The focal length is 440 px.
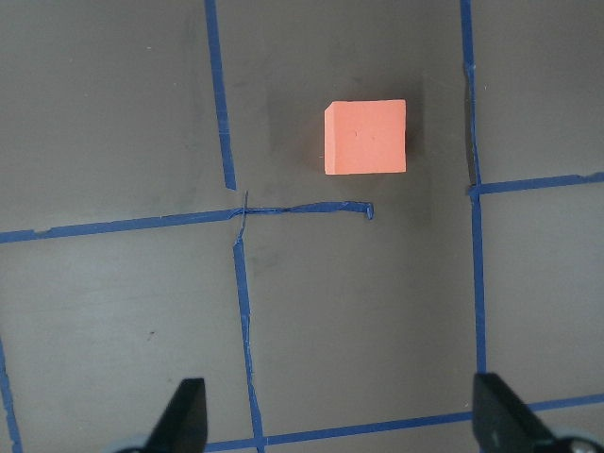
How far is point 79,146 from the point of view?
1.338 ft

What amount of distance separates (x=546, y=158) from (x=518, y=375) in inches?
8.92

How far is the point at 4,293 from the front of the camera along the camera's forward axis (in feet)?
1.384

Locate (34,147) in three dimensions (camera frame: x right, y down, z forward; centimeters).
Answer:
(-25.0, -7.5, 40.6)

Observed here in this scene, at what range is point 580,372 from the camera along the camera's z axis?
1.523ft

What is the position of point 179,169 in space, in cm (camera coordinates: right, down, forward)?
(-11.7, -5.6, 41.5)

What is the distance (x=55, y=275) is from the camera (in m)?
0.422

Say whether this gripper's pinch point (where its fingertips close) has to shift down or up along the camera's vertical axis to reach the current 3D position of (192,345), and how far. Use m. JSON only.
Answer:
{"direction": "down", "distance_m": 0.060}

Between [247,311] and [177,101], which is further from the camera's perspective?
[247,311]

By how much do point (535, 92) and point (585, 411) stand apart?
0.344 m

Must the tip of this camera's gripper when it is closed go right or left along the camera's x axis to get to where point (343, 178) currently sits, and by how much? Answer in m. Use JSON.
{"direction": "right", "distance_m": 0.026}

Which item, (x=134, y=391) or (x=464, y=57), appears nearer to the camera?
(x=464, y=57)

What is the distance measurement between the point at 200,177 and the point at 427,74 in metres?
0.237

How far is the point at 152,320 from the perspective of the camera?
433mm

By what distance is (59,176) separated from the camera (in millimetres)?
410

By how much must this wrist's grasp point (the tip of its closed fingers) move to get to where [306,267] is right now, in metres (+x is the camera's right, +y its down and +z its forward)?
(-0.009, -0.019, 0.274)

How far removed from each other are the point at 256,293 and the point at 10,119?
0.915 ft

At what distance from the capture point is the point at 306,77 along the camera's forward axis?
0.410 m

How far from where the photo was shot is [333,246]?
1.421 feet

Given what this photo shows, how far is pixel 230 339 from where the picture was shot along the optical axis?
440 millimetres

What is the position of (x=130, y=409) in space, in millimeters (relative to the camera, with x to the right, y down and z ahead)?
(-175, 184, 444)

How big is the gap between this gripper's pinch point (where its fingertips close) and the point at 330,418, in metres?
0.328

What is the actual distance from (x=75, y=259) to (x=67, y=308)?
5.0 cm

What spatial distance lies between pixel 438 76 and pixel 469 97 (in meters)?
0.036
